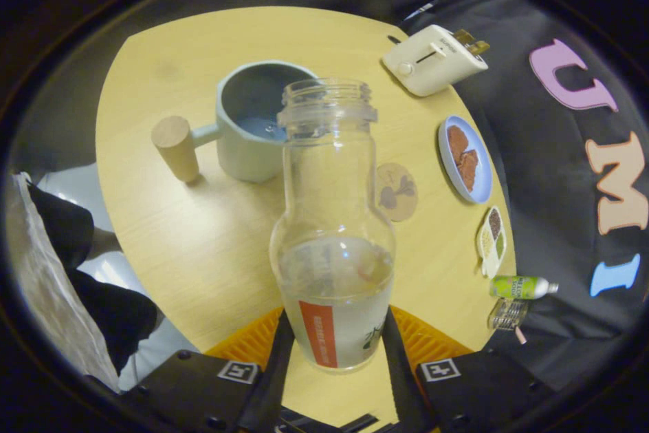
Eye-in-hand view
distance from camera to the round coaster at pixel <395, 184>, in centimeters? 30 cm.
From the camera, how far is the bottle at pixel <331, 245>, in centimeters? 9 cm.
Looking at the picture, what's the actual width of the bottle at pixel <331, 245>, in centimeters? 5 cm.
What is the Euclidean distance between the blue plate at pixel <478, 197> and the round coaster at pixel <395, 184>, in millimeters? 216 mm.
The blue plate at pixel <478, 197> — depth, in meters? 0.39 m.
